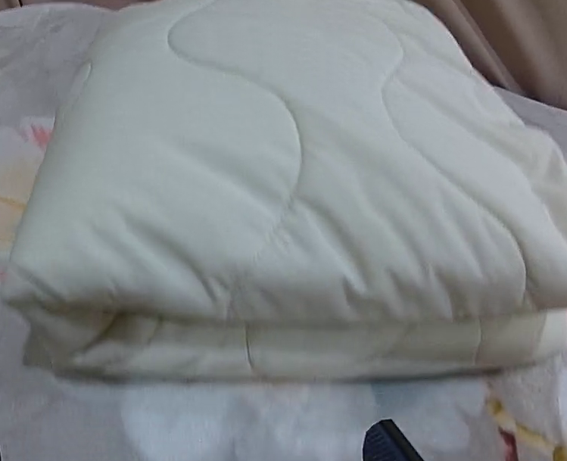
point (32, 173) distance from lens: 11.2 inches
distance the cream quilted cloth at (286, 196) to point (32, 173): 8.8 inches
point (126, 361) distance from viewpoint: 6.2 inches
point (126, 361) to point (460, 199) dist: 5.1 inches
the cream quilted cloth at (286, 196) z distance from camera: 5.6 inches
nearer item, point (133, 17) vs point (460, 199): point (460, 199)
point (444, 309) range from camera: 6.0 inches
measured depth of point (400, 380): 7.8 inches
